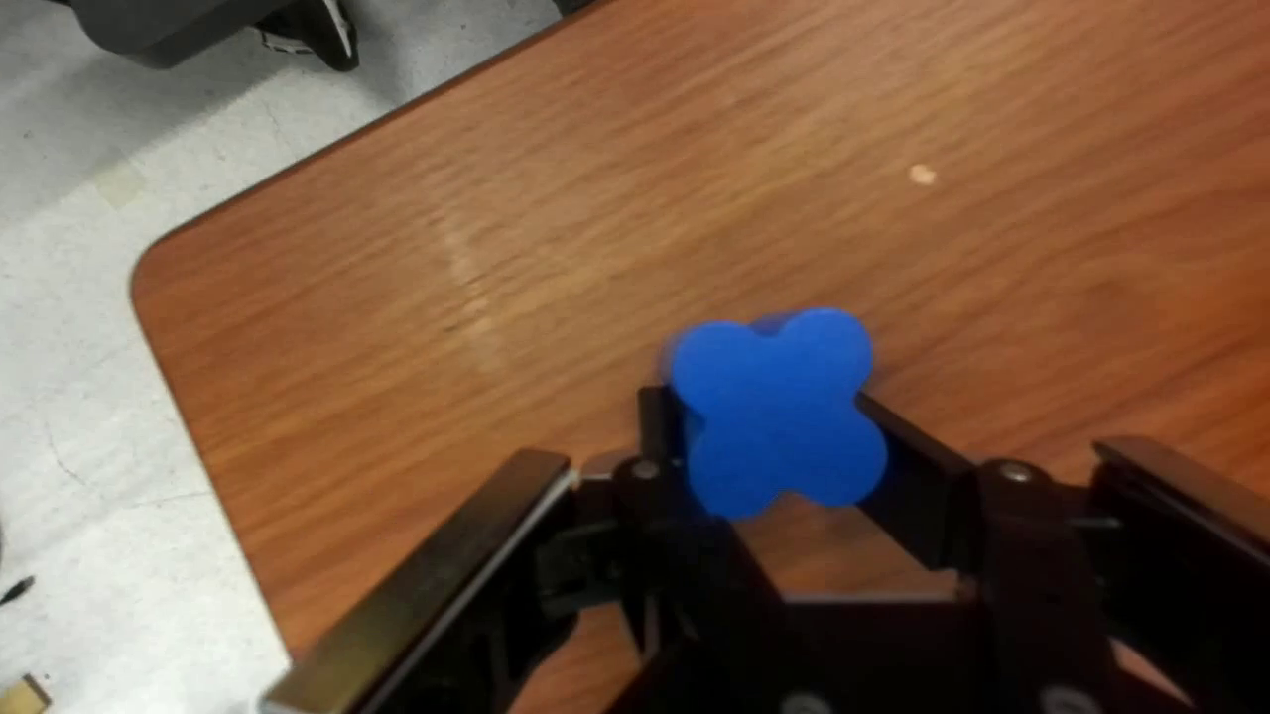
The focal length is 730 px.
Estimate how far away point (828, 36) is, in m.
0.18
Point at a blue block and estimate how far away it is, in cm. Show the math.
Pixel: (765, 378)
Endpoints: (684, 426), (854, 404)
Apparent size = √((854 − 684)² + (426 − 404)²) = 171 px
Physical size ≈ 3.2 cm
Depth = focal length × physical size / apparent size = 730 × 3.2 / 171 = 13.7 cm
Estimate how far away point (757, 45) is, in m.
0.18
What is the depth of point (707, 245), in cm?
18.0
